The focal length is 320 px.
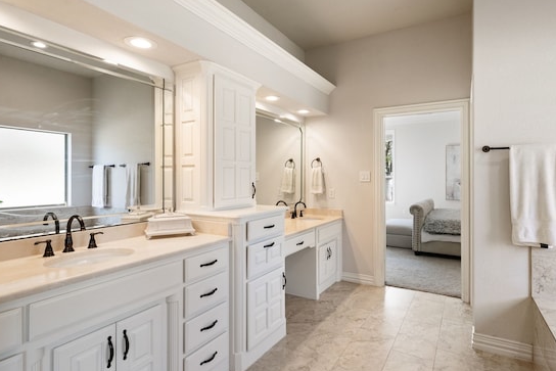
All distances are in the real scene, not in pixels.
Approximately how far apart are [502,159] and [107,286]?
8.46 feet

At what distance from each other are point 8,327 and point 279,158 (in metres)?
2.86

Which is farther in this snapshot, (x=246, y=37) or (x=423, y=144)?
(x=423, y=144)

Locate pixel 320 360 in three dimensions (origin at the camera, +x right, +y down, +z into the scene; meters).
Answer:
(0.30, 1.21, 2.24)

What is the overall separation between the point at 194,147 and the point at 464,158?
271cm

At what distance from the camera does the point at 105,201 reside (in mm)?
1986

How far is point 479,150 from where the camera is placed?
2315 millimetres

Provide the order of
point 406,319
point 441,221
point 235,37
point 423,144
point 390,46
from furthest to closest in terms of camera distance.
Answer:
point 423,144 > point 441,221 > point 390,46 > point 406,319 > point 235,37

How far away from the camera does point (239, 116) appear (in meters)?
2.54

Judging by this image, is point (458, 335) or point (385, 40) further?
point (385, 40)

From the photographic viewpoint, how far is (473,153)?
2368 mm

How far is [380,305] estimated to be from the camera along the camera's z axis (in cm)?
319

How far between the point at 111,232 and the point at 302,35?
9.85ft

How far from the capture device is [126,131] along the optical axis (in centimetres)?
213

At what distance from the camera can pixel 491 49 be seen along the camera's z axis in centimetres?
226

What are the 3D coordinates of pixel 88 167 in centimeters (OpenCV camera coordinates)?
(-114, -11, 191)

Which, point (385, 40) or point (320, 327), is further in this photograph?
point (385, 40)

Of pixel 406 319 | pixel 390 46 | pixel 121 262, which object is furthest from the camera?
pixel 390 46

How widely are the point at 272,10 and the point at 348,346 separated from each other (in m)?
3.14

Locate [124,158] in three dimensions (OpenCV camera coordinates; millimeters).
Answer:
(-1029, -181, 2119)

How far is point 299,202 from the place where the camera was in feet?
13.3

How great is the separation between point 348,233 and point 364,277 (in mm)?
544

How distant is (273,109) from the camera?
3.49 m
